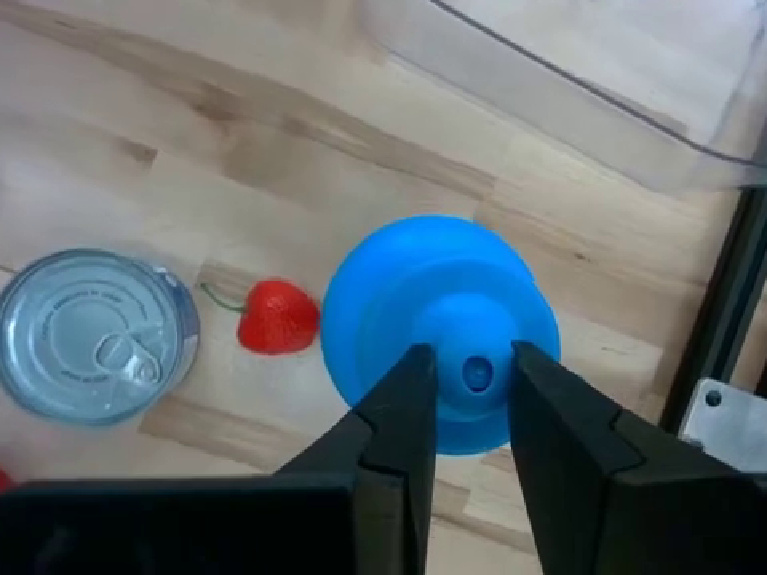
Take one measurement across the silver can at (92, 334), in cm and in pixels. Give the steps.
Real size ≈ 8.2 cm
Endpoints: (69, 422), (114, 254)
Size in pixels = √((114 − 69)² + (422 − 254)²) = 174 px
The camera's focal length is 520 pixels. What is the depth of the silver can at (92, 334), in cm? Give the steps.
Distance from the camera = focal length × real size / size in pixels = 520 × 8.2 / 174 = 24.5 cm
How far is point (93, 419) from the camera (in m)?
0.24
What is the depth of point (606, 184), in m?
0.31
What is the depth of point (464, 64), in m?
0.29
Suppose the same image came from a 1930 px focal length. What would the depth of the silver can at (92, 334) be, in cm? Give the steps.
Distance from the camera = focal length × real size / size in pixels = 1930 × 8.2 / 174 = 91.0 cm
